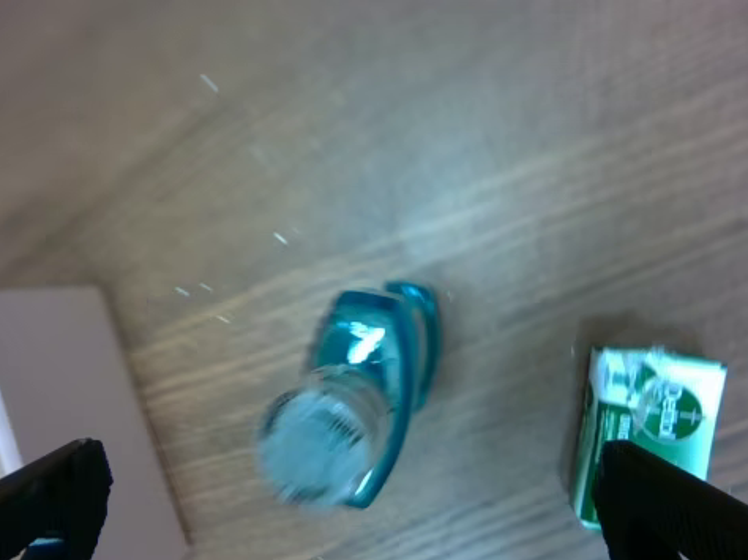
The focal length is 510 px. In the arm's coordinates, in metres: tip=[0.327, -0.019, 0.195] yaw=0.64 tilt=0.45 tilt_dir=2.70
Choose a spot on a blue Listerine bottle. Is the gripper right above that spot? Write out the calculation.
Blue Listerine bottle: pixel (336, 423)
Going straight down, the gripper lands at: (381, 406)
Gap right in the picture ~ -0.009 m
Gap up in the picture ~ -0.001 m
Picture right, in the arm's axes = (cos(yaw), sin(yaw)) = (cos(0.64), sin(0.64)) = (0.802, 0.597)
Picture up, in the arm's axes = (-sin(yaw), cos(yaw)) = (-0.597, 0.802)
Move = gap right * picture right + gap up * picture up = -0.009 * (0.802, 0.597) + (-0.001) * (-0.597, 0.802) = (-0.007, -0.006) m
New position = tip + move = (0.327, -0.019) + (-0.007, -0.006) = (0.320, -0.025) m
Distance to move = sqrt((-0.007)**2 + (-0.006)**2) = 0.009 m
Lined up (within 0.02 m)? 0.009 < 0.02, so yes
